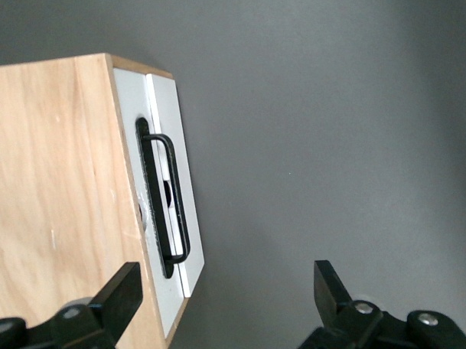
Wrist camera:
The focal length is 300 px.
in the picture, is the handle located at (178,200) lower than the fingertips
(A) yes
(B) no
(B)
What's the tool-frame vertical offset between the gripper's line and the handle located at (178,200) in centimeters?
up: 0.5 centimeters
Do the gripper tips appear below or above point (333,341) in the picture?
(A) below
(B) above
(B)
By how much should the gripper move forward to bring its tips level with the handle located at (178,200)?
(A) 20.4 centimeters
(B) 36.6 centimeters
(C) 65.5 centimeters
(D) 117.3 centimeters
(A)
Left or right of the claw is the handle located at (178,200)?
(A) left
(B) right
(A)
